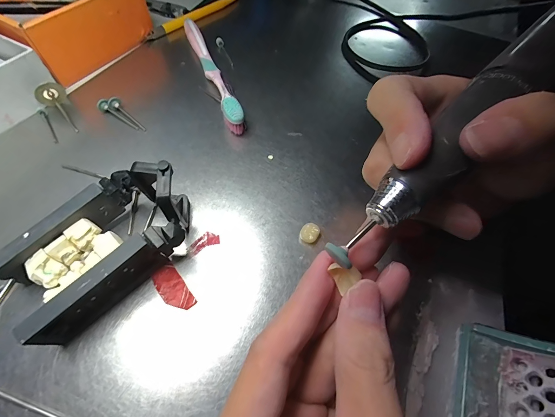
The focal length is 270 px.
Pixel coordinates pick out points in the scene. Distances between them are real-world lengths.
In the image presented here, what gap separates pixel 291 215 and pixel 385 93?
0.312 feet

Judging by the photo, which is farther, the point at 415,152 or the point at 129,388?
the point at 129,388

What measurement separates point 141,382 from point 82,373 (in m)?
0.030

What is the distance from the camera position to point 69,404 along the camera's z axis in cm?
12.6

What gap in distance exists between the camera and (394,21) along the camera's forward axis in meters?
0.327

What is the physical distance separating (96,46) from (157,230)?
224mm

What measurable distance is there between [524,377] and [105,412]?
0.194 meters

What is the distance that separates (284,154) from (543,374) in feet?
0.609

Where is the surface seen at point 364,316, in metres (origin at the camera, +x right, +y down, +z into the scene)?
(0.030, 0.037, 0.094)

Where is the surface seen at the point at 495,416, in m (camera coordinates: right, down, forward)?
(0.098, 0.093, 0.123)

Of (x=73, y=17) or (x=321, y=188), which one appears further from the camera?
(x=73, y=17)

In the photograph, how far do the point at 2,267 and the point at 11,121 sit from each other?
0.150 meters

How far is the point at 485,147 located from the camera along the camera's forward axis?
87 millimetres

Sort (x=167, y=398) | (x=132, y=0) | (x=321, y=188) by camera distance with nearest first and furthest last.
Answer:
(x=167, y=398), (x=321, y=188), (x=132, y=0)

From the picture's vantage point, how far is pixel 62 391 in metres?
0.128

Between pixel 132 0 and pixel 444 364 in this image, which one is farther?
pixel 132 0

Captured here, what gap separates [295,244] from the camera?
17.2 centimetres

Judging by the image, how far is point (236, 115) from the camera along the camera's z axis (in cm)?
20.7

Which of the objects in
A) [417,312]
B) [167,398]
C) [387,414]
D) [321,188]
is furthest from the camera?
[321,188]

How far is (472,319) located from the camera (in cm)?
15.3

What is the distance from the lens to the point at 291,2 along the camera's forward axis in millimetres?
382

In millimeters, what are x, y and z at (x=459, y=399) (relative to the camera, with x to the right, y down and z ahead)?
(85, 89, 128)

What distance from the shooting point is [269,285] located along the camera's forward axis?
0.521 feet
